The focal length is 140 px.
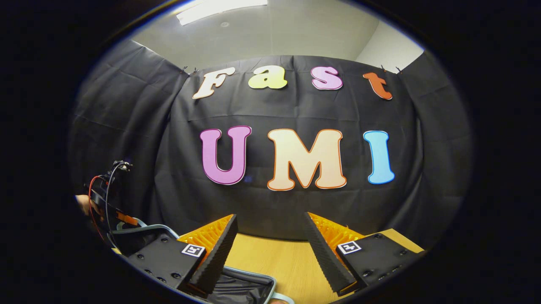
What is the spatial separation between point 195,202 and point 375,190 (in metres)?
0.989

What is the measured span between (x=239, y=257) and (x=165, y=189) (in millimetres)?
670

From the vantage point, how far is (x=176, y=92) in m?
0.806

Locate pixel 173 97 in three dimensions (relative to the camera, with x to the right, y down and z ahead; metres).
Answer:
(-0.782, -0.535, 0.788)

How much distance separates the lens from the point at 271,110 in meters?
0.687

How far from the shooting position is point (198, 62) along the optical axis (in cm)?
94.6

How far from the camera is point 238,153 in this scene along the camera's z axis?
2.095 feet

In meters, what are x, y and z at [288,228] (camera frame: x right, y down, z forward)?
(0.089, 0.408, 0.584)

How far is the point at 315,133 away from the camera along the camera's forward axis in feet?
2.106

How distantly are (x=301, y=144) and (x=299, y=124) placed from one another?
0.399ft

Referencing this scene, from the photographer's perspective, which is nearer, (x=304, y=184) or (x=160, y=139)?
(x=304, y=184)

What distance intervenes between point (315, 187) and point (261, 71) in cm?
87.7

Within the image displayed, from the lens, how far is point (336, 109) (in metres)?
0.652

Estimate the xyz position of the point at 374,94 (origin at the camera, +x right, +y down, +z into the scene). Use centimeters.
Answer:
(68.2, -45.8, 60.6)

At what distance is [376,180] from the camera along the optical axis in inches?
20.92

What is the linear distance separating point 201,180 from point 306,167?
21.91 inches

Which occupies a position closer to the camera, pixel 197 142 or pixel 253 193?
pixel 253 193

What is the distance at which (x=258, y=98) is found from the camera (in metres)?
0.715

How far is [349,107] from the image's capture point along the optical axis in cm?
63.9

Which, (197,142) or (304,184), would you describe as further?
(197,142)

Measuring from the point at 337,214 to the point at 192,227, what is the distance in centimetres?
84.5
